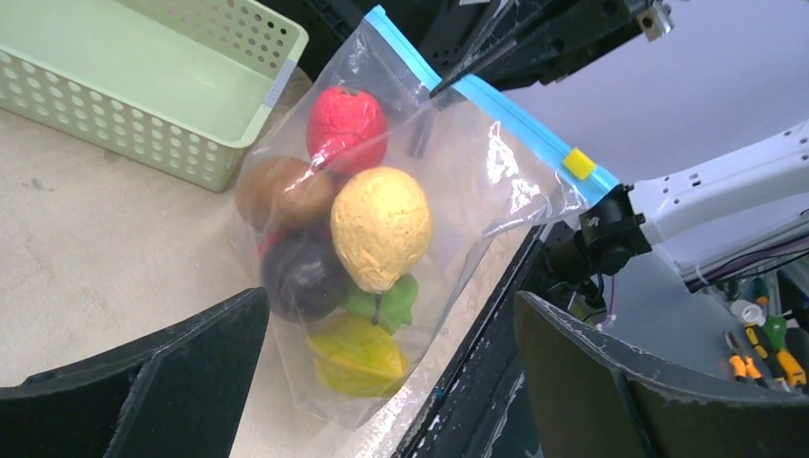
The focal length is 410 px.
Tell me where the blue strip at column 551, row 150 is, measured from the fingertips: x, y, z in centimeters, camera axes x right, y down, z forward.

[8.0, -6.6, 6.3]

